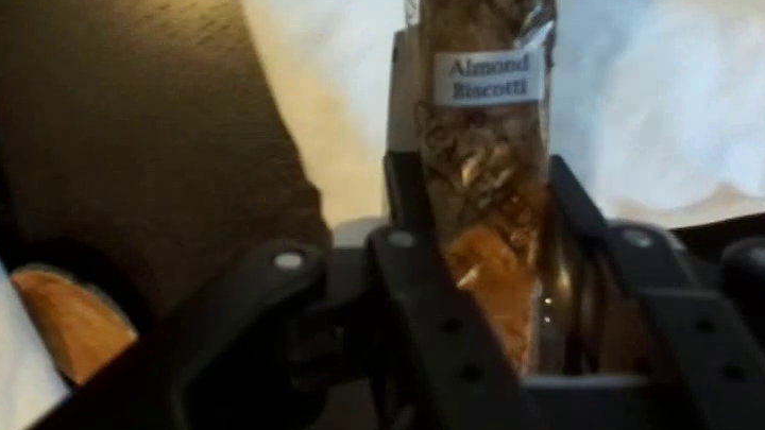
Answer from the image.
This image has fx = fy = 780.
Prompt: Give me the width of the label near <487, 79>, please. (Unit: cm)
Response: 1.0 cm

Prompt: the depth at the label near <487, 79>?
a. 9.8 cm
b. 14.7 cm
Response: b. 14.7 cm

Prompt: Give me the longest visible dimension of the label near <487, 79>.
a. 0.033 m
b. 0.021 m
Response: b. 0.021 m

